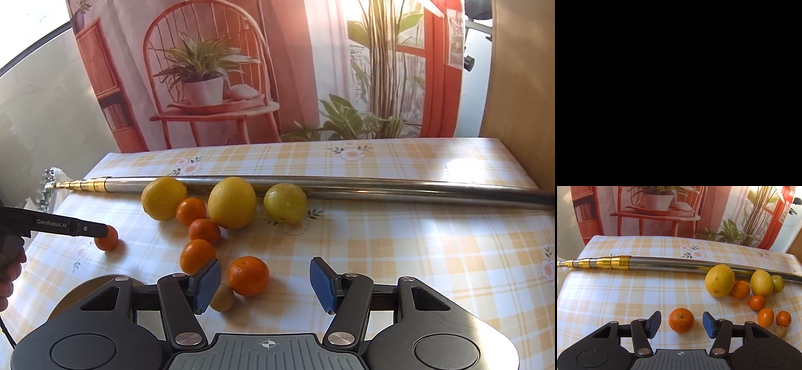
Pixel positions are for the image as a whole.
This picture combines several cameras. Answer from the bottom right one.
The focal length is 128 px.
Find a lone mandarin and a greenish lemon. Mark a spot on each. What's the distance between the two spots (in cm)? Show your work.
Lone mandarin: at (681, 319), depth ~ 17.0 cm
Greenish lemon: at (778, 284), depth ~ 23.6 cm
Gap in the image plane ~ 23.3 cm
Depth gap = 23.6 - 17.0 = 6.6 cm
Distance = sqrt(gap in the image plane**2 + depth gap**2) = sqrt(23.3**2 + 6.6**2) = 24.2 cm
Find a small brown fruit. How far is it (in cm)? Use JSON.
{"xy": [780, 331], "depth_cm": 17.7}
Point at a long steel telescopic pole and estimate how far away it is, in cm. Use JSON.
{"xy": [666, 265], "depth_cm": 24.3}
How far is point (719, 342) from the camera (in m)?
0.068
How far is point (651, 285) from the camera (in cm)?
23.3
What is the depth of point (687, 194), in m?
0.473
